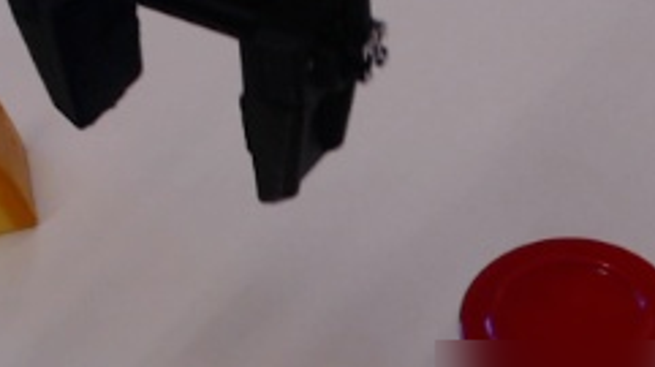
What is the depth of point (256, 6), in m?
0.35
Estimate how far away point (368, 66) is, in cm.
34.9
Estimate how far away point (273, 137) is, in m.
0.36
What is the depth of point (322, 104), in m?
0.38
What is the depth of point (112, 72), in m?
0.40
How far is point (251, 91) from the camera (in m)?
0.35
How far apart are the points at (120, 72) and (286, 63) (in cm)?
7.8
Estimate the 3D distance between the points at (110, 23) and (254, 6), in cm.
5.6
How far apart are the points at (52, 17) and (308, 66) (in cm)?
6.7
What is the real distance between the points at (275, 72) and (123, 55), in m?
0.07
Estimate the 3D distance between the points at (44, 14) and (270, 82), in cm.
6.1
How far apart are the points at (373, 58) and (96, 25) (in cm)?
7.8
